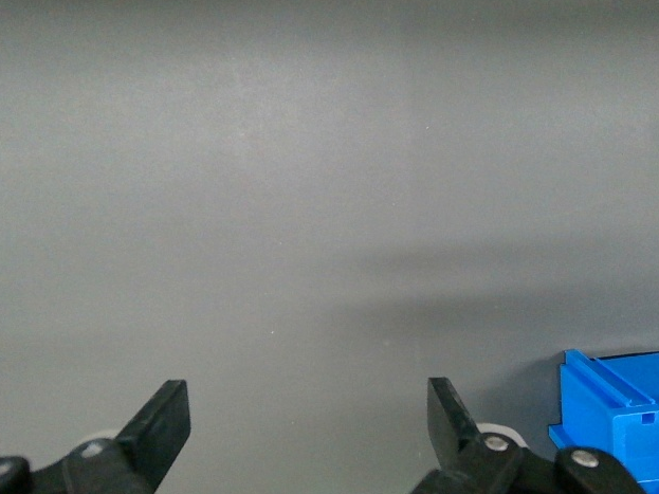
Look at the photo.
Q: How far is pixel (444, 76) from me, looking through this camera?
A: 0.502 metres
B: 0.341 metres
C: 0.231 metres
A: A
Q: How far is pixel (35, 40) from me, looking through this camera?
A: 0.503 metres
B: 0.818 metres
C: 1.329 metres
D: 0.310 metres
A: A
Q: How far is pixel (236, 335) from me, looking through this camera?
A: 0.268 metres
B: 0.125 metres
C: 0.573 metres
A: C
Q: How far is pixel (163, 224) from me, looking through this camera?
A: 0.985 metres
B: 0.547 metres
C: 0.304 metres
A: B
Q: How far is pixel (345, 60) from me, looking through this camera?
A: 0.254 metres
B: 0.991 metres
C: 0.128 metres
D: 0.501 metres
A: D
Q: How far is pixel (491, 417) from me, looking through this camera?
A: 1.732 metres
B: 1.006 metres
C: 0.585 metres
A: C
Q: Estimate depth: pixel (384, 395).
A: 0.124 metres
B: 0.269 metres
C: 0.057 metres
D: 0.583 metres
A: D
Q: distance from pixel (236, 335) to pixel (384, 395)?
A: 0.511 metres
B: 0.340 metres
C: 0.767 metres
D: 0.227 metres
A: D
